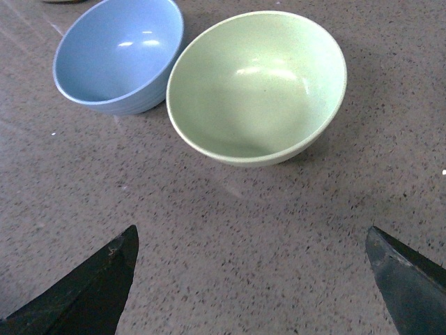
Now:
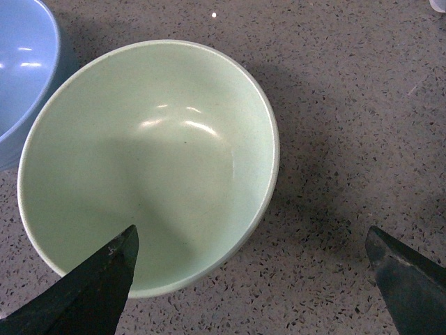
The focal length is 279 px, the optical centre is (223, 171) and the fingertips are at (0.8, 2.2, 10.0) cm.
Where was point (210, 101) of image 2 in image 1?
[290, 55]
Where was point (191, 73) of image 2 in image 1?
[277, 34]
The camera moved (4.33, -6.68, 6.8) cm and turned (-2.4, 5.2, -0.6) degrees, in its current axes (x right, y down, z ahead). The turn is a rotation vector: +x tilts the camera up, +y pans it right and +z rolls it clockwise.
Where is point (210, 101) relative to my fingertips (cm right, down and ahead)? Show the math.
Match in image 1: (290, 55)
Lens distortion: small
With the camera's turn undone = (290, 55) rotated by (2.4, -5.2, 0.6) degrees = (266, 44)
Parallax in y = 44 - 101 = -57 px
Pixels from centre = 44 - 171 = -127 px
Depth = (focal length * move down - pixels from centre * move ahead) / parallax = (279 * (-6.68) - (-127) * 6.8) / (-57) = (-1863.72 - (-863.6)) / (-57) = -1000.12 / (-57) = 17.5 cm
Right of the camera = (x - centre x) * depth / focal length = (210 - 223) * 17.5 / 279 = -0.8 cm
Down from the camera = (y - centre y) * depth / focal length = (101 - 171) * 17.5 / 279 = -4.4 cm
Offset = (right, down, depth) - fingertips = (-0.8, -4.4, 17.5) - (0.8, 2.2, 10.0) = (-1.6, -6.6, 7.5) cm
Between the fingers? no
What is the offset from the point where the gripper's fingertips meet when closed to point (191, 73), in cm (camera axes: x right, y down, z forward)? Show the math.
Match in image 1: (277, 34)
Lens distortion: small
With the camera's turn undone = (277, 34) rotated by (2.4, -5.2, 0.6) degrees = (253, 22)
Parallax in x = 253 - 191 = 62 px
Pixels from centre = 253 - 223 = 30 px
Depth = (focal length * move right - pixels from centre * move ahead) / parallax = (279 * 4.33 - 30 * 6.8) / 62 = (1208.07 - 204) / 62 = 1004.07 / 62 = 16.2 cm
Right of the camera = (x - centre x) * depth / focal length = (191 - 223) * 16.2 / 279 = -1.9 cm
Down from the camera = (y - centre y) * depth / focal length = (73 - 171) * 16.2 / 279 = -5.7 cm
Offset = (right, down, depth) - fingertips = (-1.9, -5.7, 16.2) - (0.8, 2.2, 10.0) = (-2.7, -7.9, 6.2) cm
Between the fingers? no
